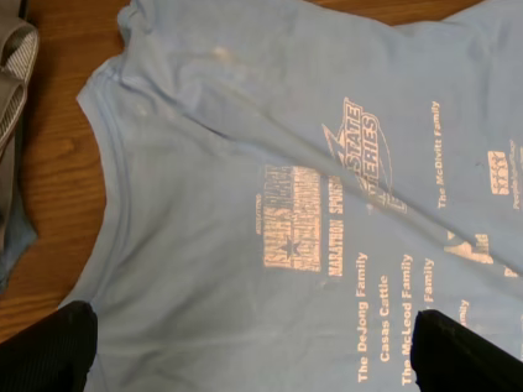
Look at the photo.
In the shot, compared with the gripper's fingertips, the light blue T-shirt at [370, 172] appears higher.
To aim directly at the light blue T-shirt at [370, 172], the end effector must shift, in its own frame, down.
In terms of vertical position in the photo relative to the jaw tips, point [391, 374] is further down.
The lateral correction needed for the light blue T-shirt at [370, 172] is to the right.
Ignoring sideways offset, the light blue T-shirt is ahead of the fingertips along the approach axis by 25.7 cm.
